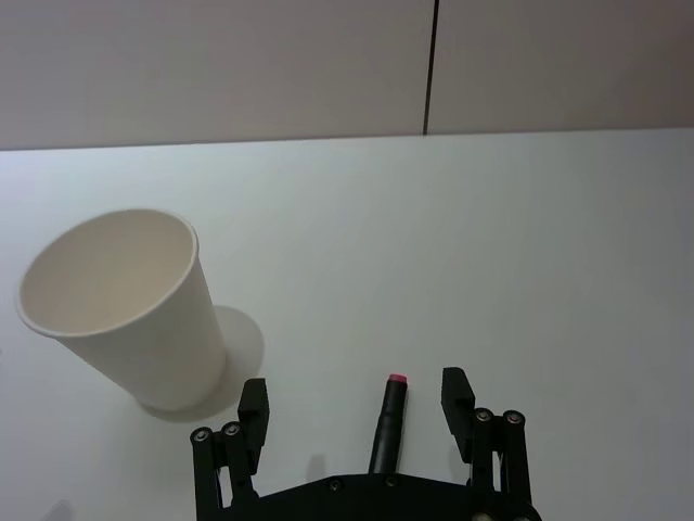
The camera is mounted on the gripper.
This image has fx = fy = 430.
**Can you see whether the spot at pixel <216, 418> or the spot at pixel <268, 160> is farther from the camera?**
the spot at pixel <268, 160>

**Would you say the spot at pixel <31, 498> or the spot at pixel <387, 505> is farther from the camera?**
the spot at pixel <31, 498>

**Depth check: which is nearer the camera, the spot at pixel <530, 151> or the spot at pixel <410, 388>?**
the spot at pixel <410, 388>

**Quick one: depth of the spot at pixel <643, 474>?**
0.255 metres

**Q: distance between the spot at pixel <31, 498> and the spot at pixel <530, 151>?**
0.517 metres

